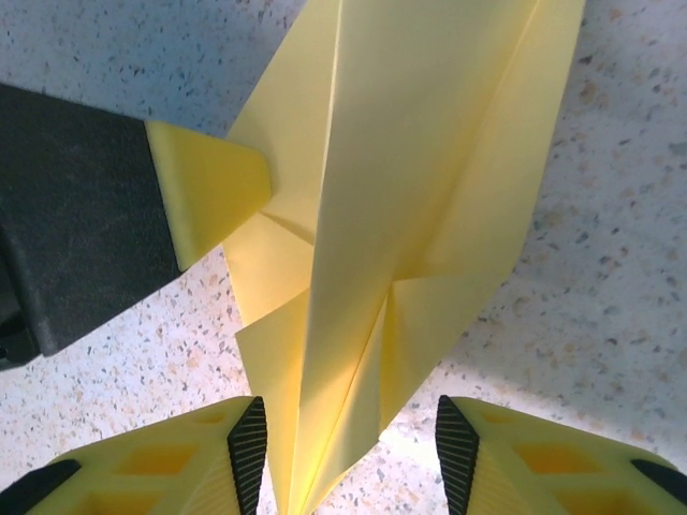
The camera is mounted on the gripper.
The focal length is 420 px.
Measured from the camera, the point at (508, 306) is 120 millimeters away.
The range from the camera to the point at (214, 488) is 62 millimeters.
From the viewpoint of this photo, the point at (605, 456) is 63 millimeters away.
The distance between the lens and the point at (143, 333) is 180 millimeters.
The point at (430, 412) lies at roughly 131 millimeters from the camera.
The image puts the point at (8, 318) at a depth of 94 millimeters.
